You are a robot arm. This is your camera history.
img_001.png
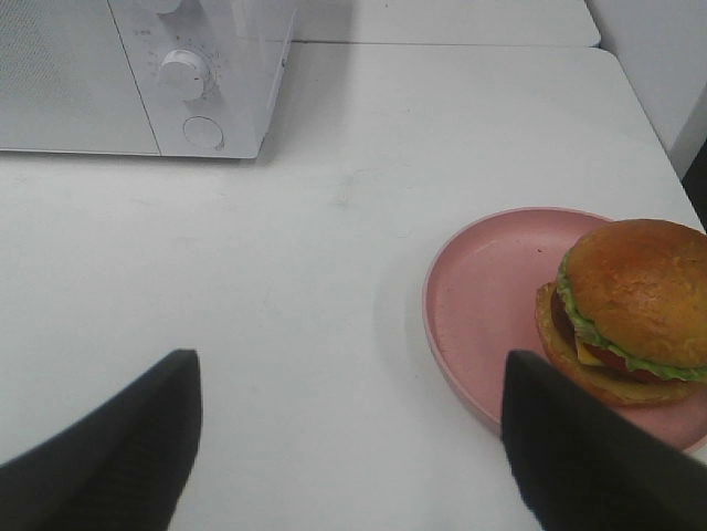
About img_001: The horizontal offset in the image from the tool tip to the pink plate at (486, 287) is 4.4 in right.
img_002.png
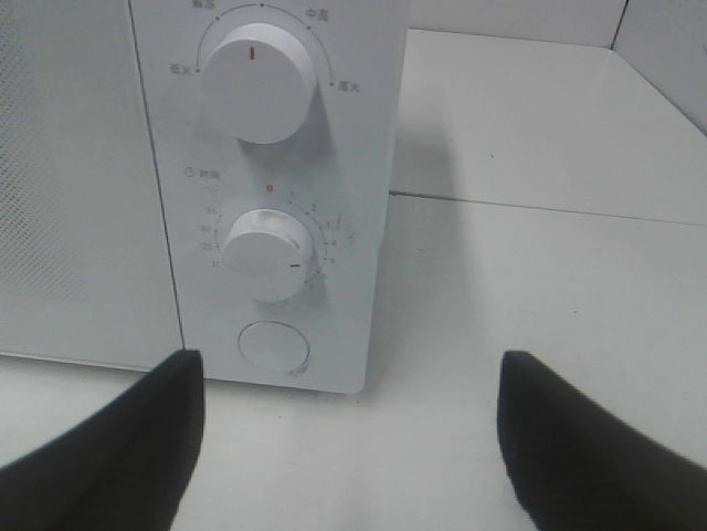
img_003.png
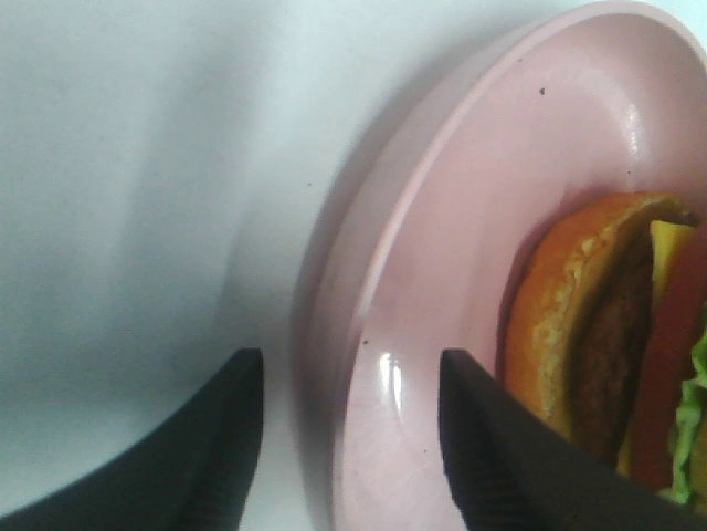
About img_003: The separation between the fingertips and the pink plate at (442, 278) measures 2.3 in.
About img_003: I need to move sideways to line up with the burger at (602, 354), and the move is 2.9 in right.
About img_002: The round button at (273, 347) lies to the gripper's left.
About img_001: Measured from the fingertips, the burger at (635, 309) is 10.0 in away.
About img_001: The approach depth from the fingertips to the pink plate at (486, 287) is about 11.5 in.
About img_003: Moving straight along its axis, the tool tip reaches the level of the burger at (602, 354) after 1.6 in.
